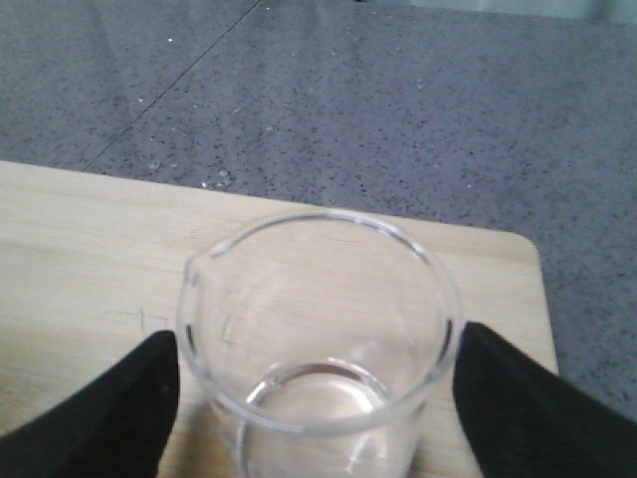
Q: Which one is deeper in the image, the surface at column 237, row 341 or the surface at column 179, row 206?
A: the surface at column 179, row 206
Q: How much distance lies between the surface at column 439, row 359 and the surface at column 439, row 233, point to point, in mm? No need to be exact.
A: 66 mm
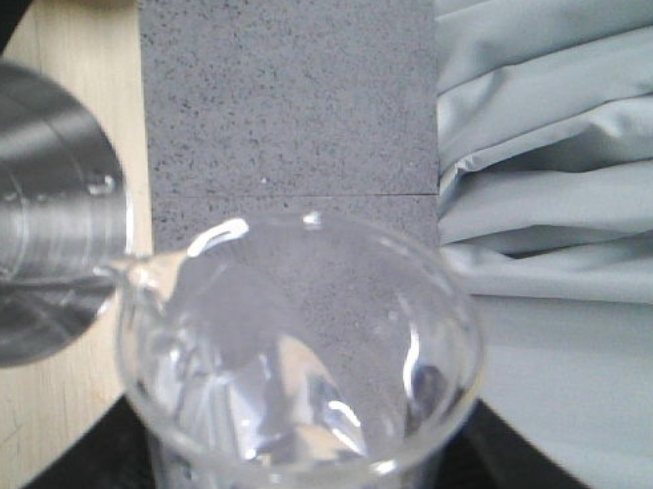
Q: Which one is deeper in the image, the surface at column 35, row 152 or the surface at column 157, row 108?
A: the surface at column 157, row 108
Q: How much distance lies between the surface at column 11, row 87 and the surface at column 406, row 48, point to point, in mm? No need to be exact.
A: 444 mm
